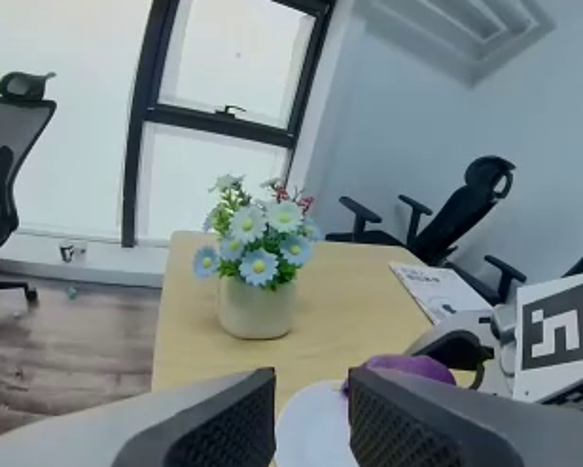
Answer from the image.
Depth to the plate @ (322, 460), please.
(a) 0.3 metres
(b) 0.2 metres
Answer: (b)
Estimate the camera's range to point (82, 142).
(a) 0.7 metres
(b) 1.4 metres
Answer: (b)
what depth is point (322, 329) at
Give it in m. A rough figure will do.
Answer: 0.4 metres
Need depth of point (300, 110) from the camera.
(a) 1.6 metres
(b) 1.1 metres
(c) 2.4 metres
Answer: (a)
Can you tell how far point (398, 14) is from the camera?
(a) 0.9 metres
(b) 1.3 metres
(c) 0.6 metres
Answer: (b)
Guess how far point (176, 195) is from the lens.
(a) 2.6 metres
(b) 1.1 metres
(c) 1.7 metres
Answer: (c)
What's the camera's distance to point (103, 19)?
(a) 1.2 metres
(b) 0.7 metres
Answer: (a)
What's the distance from my viewpoint to point (317, 193)?
(a) 0.2 metres
(b) 1.6 metres
(c) 0.7 metres
(d) 0.3 metres
Answer: (b)
